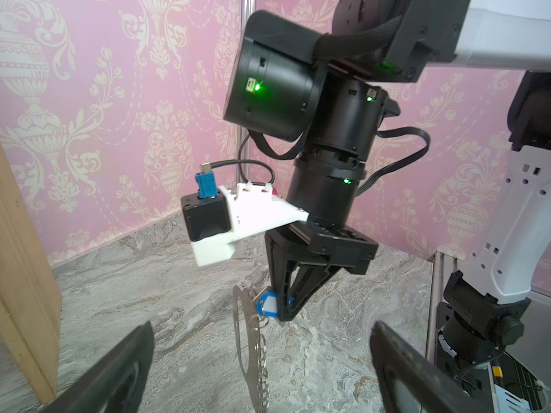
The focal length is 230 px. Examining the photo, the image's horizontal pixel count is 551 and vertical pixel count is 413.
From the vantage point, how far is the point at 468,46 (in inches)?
6.53

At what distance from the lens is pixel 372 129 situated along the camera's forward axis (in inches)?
7.13

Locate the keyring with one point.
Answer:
(243,333)

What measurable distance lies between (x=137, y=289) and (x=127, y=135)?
0.364 meters

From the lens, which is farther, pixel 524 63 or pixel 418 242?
pixel 418 242

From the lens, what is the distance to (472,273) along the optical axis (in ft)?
1.185

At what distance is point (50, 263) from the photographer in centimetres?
50.8

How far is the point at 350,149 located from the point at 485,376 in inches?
18.08

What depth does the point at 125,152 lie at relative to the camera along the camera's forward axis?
0.584 metres

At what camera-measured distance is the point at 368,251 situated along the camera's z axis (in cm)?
18.2

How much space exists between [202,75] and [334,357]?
765mm

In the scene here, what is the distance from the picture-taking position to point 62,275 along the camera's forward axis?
0.479 meters

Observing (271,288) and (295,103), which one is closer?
(295,103)

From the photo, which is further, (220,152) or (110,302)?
(220,152)

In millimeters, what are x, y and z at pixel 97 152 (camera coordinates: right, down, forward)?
(-430, -122, 531)

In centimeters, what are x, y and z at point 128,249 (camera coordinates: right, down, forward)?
(-37.9, 10.2, 57.5)

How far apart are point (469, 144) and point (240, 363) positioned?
68.0 centimetres

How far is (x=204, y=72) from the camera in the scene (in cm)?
71.0
